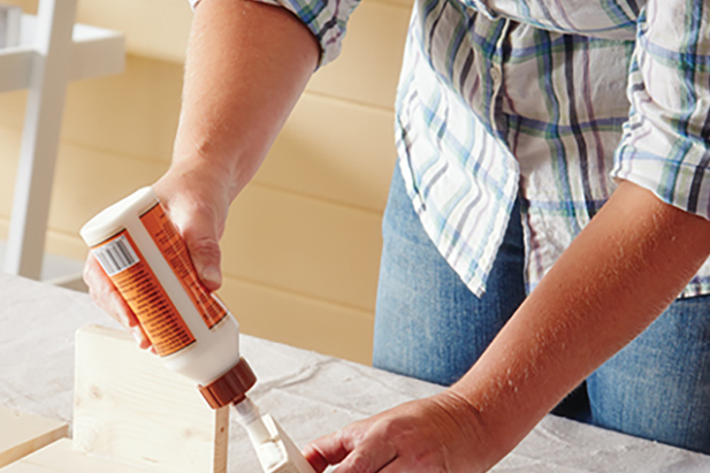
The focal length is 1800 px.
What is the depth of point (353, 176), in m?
2.393
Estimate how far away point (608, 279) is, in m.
1.472
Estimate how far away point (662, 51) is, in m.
1.475
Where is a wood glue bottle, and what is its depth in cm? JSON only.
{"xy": [173, 304], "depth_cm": 141.5}
